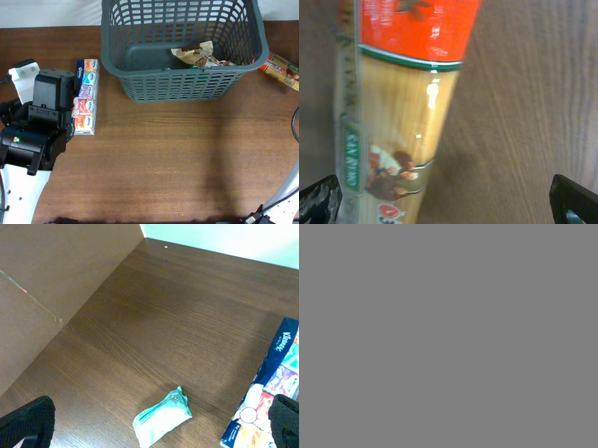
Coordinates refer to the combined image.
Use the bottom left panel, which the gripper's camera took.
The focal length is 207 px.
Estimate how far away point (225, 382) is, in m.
0.417
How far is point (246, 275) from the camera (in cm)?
54.6
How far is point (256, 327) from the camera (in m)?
0.463
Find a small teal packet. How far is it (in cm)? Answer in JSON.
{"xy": [163, 416], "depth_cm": 37.2}
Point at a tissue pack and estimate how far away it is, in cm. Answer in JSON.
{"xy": [284, 378], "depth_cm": 33.8}
